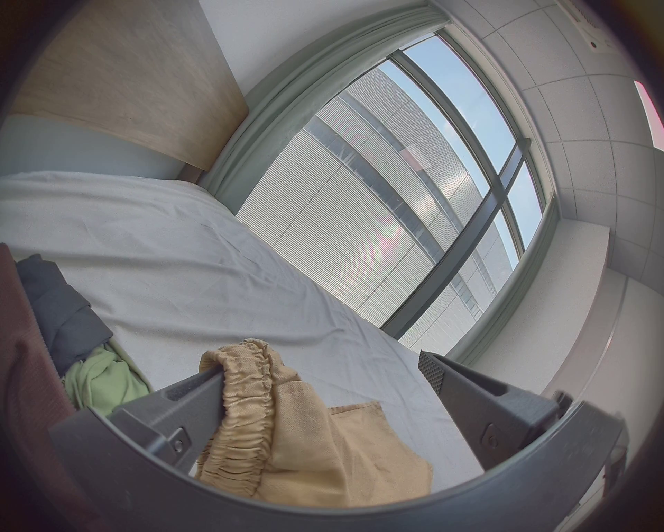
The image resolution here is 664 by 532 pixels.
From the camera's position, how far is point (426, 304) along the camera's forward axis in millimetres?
1236

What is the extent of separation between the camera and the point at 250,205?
93.7 centimetres

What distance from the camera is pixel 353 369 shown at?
0.475 meters

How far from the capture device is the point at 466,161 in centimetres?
113.8

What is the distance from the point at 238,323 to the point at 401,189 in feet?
3.914

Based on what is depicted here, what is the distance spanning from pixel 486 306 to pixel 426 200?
125.8 centimetres

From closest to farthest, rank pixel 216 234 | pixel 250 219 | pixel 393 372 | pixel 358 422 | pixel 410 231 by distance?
pixel 358 422 < pixel 216 234 < pixel 393 372 < pixel 250 219 < pixel 410 231

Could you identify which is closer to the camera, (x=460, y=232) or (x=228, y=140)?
(x=228, y=140)

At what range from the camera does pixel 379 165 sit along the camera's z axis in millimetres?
1033

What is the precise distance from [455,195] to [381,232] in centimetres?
73.4

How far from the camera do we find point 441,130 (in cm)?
103.7

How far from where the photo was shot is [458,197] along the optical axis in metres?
1.201

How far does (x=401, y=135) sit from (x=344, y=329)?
4.113ft

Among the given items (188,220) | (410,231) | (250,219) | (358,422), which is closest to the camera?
(358,422)

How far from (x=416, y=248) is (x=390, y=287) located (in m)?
0.340

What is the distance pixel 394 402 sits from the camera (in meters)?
0.451

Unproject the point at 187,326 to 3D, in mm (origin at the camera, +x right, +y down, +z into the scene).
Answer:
(-212, 88, 211)

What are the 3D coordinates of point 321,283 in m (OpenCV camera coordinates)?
(-0.071, 0.108, 1.149)

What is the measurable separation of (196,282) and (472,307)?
6.440 ft

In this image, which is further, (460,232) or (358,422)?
(460,232)

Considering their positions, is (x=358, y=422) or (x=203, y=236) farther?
(x=203, y=236)

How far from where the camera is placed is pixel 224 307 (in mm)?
310

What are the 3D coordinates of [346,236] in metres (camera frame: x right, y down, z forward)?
(0.088, -0.186, 1.105)
